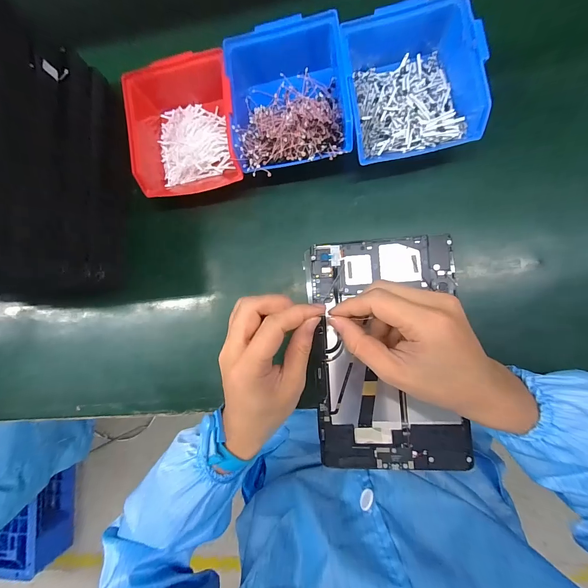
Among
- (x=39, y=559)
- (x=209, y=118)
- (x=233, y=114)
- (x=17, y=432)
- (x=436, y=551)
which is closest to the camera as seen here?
(x=436, y=551)

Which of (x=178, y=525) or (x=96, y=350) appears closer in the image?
(x=178, y=525)

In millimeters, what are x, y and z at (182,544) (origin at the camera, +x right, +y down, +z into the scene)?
(-101, 227, 270)

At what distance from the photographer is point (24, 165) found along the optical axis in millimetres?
247

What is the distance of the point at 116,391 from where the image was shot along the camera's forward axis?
0.38m

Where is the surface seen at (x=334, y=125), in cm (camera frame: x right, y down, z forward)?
(4.4, -18.1, 32.0)

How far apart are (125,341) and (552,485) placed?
1.532 feet

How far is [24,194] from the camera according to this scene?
0.25 meters

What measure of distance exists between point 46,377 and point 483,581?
516mm

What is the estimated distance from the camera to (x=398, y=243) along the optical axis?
0.32 meters

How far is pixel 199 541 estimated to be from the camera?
28.4 cm

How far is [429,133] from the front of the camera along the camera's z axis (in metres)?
0.31

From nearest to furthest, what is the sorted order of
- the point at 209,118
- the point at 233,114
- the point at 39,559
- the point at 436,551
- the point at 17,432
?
the point at 436,551
the point at 233,114
the point at 209,118
the point at 17,432
the point at 39,559

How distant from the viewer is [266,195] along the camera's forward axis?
0.36 m

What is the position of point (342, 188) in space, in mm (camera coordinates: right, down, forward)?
(57, -125, 351)

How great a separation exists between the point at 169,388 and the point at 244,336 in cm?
19.2

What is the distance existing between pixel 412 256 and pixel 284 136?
7.39 inches

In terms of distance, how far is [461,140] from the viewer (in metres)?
0.30

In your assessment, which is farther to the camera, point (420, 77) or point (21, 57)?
point (420, 77)

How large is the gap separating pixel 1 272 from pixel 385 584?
0.38m

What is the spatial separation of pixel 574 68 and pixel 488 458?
0.47 meters

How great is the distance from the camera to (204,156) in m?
0.36

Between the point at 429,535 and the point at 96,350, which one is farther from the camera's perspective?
the point at 96,350
